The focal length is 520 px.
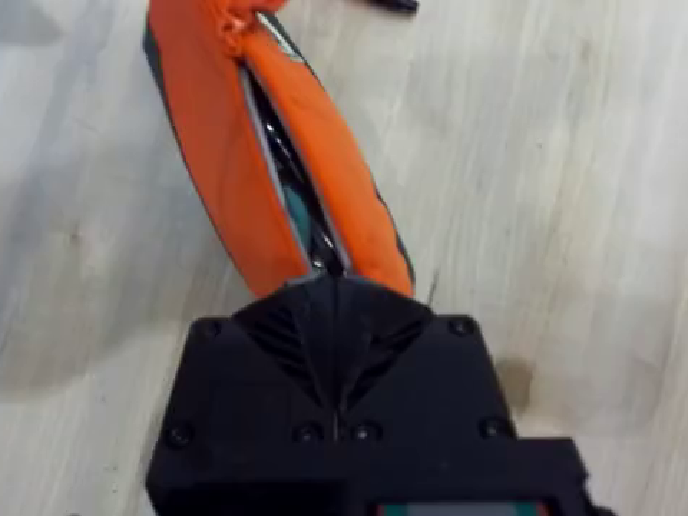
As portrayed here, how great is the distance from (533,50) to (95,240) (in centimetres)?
28.5

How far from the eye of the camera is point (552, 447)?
0.341 ft

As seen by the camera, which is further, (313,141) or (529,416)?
(529,416)

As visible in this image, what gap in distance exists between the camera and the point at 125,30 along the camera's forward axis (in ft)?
1.03

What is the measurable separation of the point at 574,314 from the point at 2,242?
1.096 ft

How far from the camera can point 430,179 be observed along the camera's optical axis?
31.0cm

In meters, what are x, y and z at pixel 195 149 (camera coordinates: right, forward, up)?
(-0.071, 0.250, 0.052)

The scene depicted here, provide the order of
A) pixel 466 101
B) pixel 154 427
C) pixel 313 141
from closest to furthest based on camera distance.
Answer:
pixel 313 141 → pixel 154 427 → pixel 466 101

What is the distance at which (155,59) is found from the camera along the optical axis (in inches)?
11.19

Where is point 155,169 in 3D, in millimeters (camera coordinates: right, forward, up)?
(-112, 307, 52)

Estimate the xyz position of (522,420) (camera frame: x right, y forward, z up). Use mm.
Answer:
(100, 298, -91)

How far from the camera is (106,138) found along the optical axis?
1.010 ft

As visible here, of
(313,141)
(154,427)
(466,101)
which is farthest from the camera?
(466,101)

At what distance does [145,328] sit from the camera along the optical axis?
299 millimetres

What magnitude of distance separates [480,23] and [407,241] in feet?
0.46

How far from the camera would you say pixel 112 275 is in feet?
0.99

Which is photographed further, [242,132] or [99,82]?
[99,82]

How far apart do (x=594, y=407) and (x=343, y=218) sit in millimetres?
189

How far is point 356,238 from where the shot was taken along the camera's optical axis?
22.5 centimetres

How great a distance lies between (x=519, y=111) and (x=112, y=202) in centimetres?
24.7

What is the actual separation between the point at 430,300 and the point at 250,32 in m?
0.17

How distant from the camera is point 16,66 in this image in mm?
311

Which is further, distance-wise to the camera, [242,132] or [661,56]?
[661,56]
